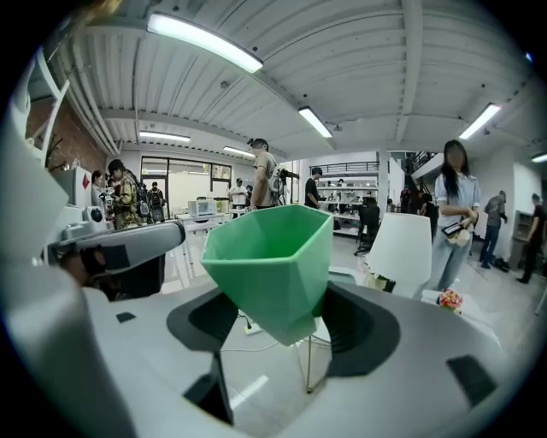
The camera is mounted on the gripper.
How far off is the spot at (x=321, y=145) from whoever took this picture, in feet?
roughly 12.8 feet
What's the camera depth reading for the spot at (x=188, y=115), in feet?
roughly 6.7 feet
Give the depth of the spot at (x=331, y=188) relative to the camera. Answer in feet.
roughly 12.3 feet
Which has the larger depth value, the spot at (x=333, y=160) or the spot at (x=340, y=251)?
the spot at (x=333, y=160)
